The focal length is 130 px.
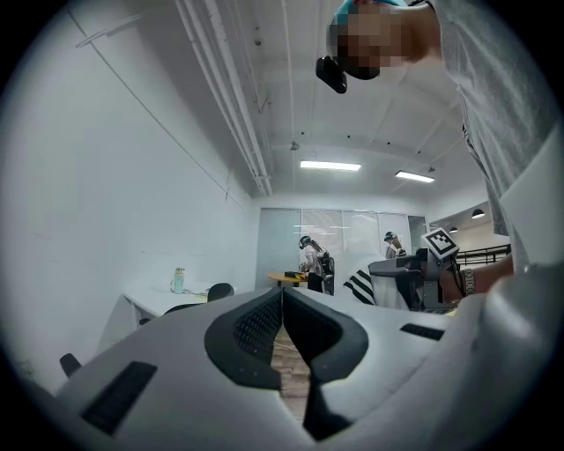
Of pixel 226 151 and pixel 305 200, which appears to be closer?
pixel 226 151

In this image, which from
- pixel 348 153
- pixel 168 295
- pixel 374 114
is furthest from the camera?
pixel 348 153

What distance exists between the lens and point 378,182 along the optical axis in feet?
11.442

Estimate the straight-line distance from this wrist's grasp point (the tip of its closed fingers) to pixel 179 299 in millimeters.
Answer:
1123

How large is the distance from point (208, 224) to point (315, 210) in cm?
262.9

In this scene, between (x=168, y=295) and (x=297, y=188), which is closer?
(x=168, y=295)

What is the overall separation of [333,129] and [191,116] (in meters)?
2.719

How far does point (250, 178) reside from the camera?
11.414 feet

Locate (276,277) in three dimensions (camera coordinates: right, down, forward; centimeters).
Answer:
(-8.9, 100.7, 241.4)

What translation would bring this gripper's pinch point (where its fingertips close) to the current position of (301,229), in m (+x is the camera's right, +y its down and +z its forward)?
(0.527, 0.087, 3.269)

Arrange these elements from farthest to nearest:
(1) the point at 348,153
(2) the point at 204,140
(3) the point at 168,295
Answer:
1. (1) the point at 348,153
2. (2) the point at 204,140
3. (3) the point at 168,295

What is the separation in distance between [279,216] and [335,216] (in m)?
1.485

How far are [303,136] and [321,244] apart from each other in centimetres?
265.1

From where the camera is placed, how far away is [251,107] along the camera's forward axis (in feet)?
6.391

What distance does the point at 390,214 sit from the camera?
3.264 meters

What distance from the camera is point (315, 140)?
2.741m

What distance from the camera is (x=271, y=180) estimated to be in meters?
3.748

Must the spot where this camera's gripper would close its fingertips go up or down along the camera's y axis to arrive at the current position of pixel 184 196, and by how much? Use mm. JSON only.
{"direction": "up", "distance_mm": 353}

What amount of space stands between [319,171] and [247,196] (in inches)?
85.51

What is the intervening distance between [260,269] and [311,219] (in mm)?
1838

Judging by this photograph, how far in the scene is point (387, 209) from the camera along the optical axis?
10.838ft

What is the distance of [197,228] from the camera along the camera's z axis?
1509 mm

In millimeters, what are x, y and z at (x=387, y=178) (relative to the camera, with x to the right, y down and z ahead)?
(3331, -1434, 3398)

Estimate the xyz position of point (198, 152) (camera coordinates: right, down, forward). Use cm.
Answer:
(-104.1, -90.4, 141.0)

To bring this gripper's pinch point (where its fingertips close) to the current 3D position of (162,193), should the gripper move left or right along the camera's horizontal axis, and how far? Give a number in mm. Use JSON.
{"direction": "left", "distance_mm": 1095}

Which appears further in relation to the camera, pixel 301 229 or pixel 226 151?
pixel 301 229

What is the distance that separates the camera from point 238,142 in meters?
1.760
